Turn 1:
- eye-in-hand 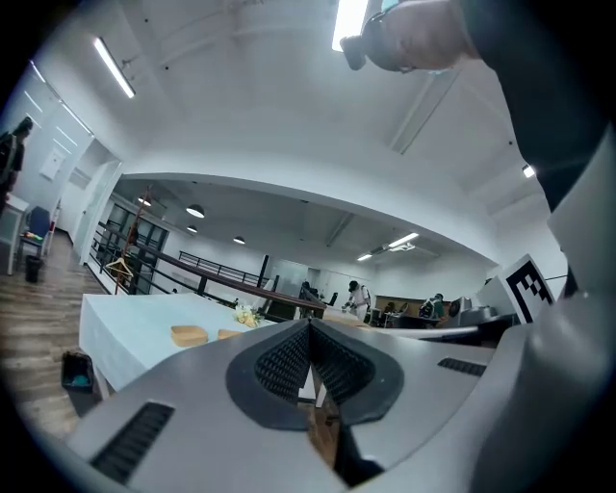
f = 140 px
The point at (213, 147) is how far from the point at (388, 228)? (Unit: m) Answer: 4.71 meters
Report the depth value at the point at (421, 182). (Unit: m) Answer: 1.76 meters
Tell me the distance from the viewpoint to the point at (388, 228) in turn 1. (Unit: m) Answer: 4.15 meters
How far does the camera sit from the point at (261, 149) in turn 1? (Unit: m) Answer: 1.71 meters
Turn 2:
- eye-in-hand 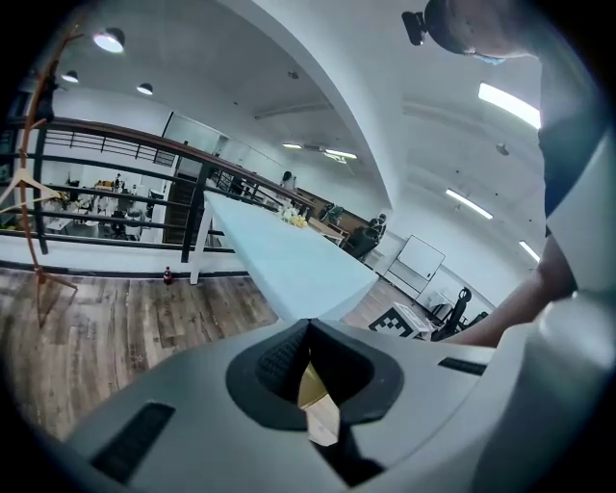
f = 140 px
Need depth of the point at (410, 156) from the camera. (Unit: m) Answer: 2.84 meters
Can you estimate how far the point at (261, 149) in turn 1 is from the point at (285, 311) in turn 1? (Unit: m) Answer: 6.23 meters
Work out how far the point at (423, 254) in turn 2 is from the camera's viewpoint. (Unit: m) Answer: 3.61 meters
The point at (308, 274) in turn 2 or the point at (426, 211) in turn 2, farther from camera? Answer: the point at (426, 211) in turn 2
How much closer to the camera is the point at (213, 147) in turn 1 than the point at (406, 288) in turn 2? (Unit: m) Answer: 2.20 meters
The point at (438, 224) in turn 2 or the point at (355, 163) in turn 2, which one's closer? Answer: the point at (438, 224) in turn 2
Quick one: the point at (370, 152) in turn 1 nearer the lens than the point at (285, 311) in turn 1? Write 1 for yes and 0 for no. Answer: 1
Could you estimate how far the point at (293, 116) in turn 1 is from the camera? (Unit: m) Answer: 1.85 meters
